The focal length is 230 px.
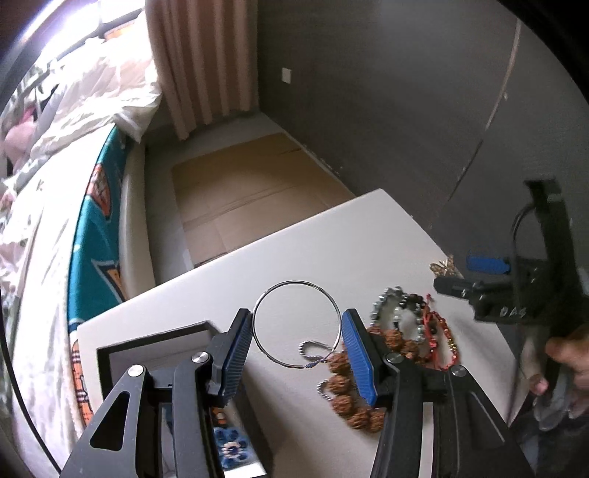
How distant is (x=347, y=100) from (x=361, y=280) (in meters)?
0.784

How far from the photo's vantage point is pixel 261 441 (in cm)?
12.1

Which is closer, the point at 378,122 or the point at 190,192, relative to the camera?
the point at 378,122

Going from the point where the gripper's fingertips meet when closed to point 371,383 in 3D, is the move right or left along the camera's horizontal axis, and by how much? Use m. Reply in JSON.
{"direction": "right", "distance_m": 0.027}

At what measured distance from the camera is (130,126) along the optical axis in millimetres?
587

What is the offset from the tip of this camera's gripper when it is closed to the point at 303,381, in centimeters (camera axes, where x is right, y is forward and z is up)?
(0.6, 3.6, -6.9)

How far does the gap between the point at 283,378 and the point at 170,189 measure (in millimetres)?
1042

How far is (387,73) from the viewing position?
0.479 meters

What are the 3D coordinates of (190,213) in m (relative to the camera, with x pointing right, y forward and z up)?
(-0.434, 0.846, 0.172)

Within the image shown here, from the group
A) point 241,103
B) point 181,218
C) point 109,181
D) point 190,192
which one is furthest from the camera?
point 241,103

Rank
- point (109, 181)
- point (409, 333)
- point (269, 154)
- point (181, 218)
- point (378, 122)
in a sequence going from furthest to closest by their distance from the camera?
point (269, 154) > point (181, 218) > point (378, 122) > point (109, 181) > point (409, 333)

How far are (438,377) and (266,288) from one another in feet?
0.550

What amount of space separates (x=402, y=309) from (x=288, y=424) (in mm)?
146

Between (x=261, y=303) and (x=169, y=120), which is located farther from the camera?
(x=169, y=120)

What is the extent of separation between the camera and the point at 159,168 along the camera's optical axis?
101.8 centimetres

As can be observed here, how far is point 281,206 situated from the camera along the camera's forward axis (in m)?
0.871

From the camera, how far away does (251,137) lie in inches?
46.58

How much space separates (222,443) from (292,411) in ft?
0.208

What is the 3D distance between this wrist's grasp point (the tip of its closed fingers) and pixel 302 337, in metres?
0.067

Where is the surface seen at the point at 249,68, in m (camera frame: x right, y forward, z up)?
(-0.296, 1.048, 1.184)

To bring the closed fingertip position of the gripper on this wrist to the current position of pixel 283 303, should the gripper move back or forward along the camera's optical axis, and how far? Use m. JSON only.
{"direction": "forward", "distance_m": 0.073}

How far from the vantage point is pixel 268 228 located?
2.662 feet

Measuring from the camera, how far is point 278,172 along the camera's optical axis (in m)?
0.996

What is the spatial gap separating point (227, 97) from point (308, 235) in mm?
1410

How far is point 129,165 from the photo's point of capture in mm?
637

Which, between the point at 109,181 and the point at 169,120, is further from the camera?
the point at 169,120

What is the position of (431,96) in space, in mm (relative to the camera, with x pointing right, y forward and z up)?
(359, 406, 421)
